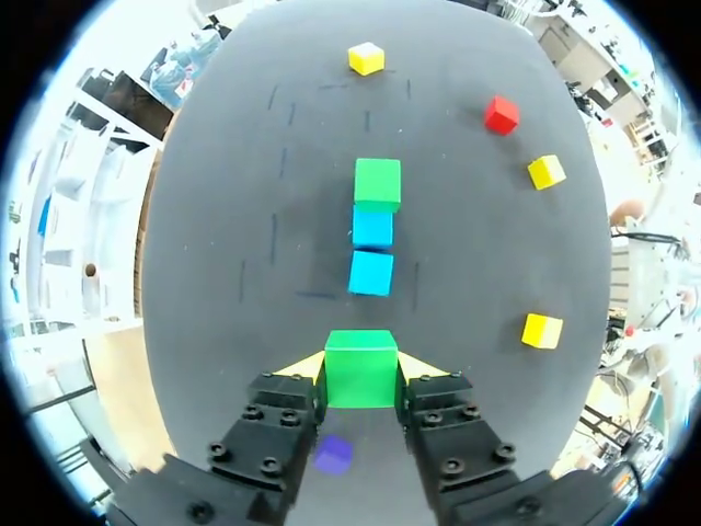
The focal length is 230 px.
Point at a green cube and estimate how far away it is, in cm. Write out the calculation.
Pixel: (378, 175)
Opposite edges: (355, 185), (400, 185)
Size in pixels = 400 - 355 = 45 px
Physical size ≈ 2.9 cm
Depth = focal length * physical size / size in pixels = 230 * 2.9 / 45 = 14.8 cm
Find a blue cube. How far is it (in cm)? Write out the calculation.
Pixel: (370, 267)
Opposite edges: (368, 293), (373, 252)
Size in pixels = sqrt((373 - 368)^2 + (293 - 252)^2) = 41 px
Physical size ≈ 3.1 cm
Depth = focal length * physical size / size in pixels = 230 * 3.1 / 41 = 17.4 cm
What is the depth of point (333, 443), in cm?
18.4
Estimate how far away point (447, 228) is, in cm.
19.9
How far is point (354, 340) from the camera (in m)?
0.103
